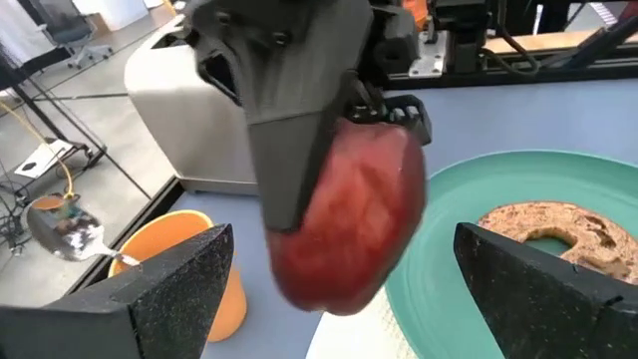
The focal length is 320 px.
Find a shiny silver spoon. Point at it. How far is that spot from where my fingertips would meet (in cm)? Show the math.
Where the fingertips would meet: at (351, 239), depth ≈ 11.0 cm
Shiny silver spoon: at (67, 229), depth ≈ 22.1 cm
Ahead = object depth - fingertip depth = 22.1 - 11.0 = 11.1 cm
Right of the fingertips ≈ -18.6 cm
Down from the fingertips ≈ 1.4 cm
Total distance = √(ahead² + right² + down²) = √(11.1² + (-18.6)² + 1.4²) = 21.7 cm
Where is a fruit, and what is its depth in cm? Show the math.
Pixel: (335, 258)
Edges: (295, 305), (406, 132)
Size in pixels = √((406 - 295)² + (305 - 132)²) = 206 px
Actual size ≈ 7.3 cm
Distance = focal length × actual size / size in pixels = 320 × 7.3 / 206 = 11.3 cm
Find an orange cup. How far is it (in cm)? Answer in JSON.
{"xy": [173, 227], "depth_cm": 26.8}
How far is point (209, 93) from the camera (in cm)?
31.3
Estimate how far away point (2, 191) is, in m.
2.185
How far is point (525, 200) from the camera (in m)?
0.303
